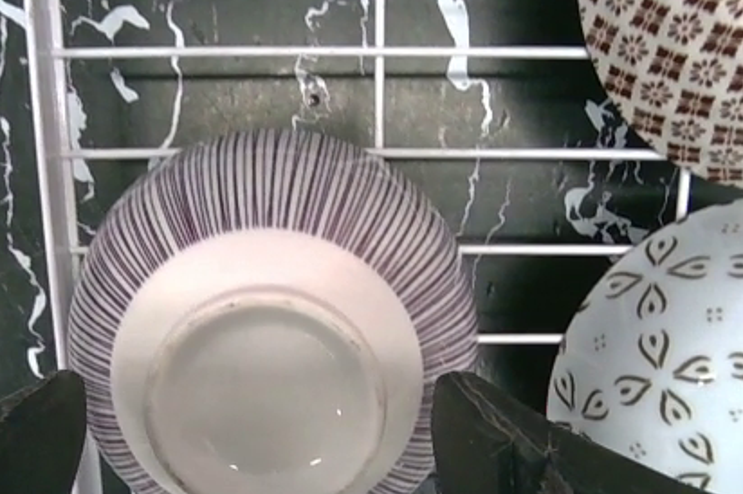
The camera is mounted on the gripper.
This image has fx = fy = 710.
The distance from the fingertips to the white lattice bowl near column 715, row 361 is 10.4 centimetres.
